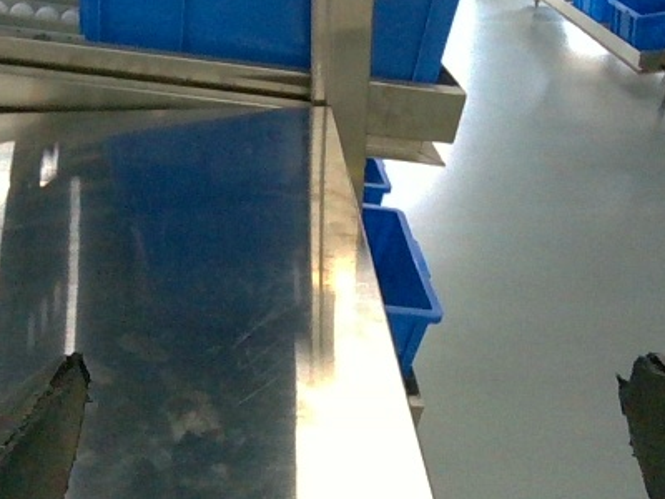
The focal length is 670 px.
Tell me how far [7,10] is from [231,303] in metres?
0.735

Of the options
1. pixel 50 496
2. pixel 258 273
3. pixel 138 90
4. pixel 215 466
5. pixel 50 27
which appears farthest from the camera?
pixel 50 27

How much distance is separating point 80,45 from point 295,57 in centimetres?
25.8

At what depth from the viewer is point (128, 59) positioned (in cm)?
75.5

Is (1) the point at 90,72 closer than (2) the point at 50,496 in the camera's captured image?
No

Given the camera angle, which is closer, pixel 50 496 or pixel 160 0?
pixel 50 496

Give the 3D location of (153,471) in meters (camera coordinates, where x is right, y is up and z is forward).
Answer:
(-0.088, -0.109, 0.326)

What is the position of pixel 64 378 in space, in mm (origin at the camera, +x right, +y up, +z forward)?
(-39, -19, 95)

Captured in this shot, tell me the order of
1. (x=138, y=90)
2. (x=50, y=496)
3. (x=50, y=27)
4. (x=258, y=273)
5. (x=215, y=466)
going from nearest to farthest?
(x=50, y=496), (x=215, y=466), (x=258, y=273), (x=138, y=90), (x=50, y=27)

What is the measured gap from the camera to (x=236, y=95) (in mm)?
773

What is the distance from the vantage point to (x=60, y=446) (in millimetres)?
93

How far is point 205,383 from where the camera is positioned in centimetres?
38.0

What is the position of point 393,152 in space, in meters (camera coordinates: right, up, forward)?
(0.079, 0.129, 0.877)

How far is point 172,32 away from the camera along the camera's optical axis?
0.800m

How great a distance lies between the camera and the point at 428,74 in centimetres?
84.7

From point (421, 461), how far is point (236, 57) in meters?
0.613

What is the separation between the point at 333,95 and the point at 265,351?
0.427m

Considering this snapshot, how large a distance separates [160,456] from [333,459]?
8.7 centimetres

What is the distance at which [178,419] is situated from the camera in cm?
35.5

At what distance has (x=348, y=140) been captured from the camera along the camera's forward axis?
78.7 cm

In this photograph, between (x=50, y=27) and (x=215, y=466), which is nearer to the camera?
(x=215, y=466)

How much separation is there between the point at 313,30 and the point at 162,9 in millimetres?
203

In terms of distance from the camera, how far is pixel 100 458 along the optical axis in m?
0.330
